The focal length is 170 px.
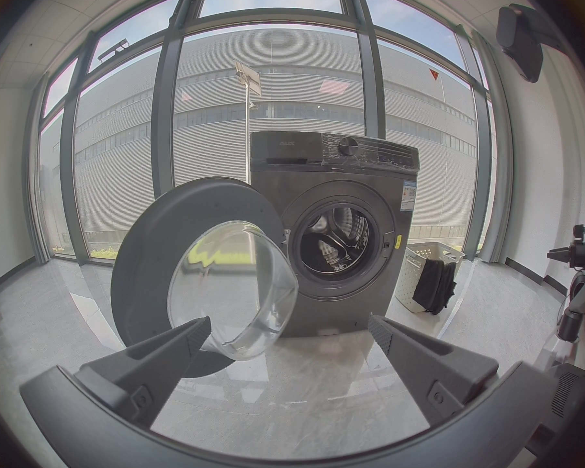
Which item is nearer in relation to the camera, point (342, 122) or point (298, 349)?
point (298, 349)

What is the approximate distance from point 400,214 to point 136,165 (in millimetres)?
1682

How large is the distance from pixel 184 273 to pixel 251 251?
0.138 metres

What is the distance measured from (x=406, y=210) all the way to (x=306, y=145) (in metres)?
0.431

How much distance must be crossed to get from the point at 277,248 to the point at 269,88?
114.4 centimetres

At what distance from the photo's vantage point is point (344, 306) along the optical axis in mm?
668

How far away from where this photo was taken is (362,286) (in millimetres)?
649

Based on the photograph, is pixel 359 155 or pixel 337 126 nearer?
pixel 359 155

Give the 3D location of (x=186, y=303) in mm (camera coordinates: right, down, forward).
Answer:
(-175, 117, 237)

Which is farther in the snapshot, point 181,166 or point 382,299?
point 181,166

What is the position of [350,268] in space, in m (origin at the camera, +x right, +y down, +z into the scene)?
(0.236, 0.142, 0.663)

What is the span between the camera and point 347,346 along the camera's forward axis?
0.668m

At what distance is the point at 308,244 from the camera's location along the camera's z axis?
62.9cm

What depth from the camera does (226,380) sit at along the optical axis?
496 mm

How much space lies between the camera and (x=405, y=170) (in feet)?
1.645

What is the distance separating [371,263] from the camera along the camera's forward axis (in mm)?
621

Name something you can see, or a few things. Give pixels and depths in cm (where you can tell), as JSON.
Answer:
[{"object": "stand", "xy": [578, 271]}, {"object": "open door", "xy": [196, 263], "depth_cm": 25.1}]

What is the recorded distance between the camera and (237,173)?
3.548 ft
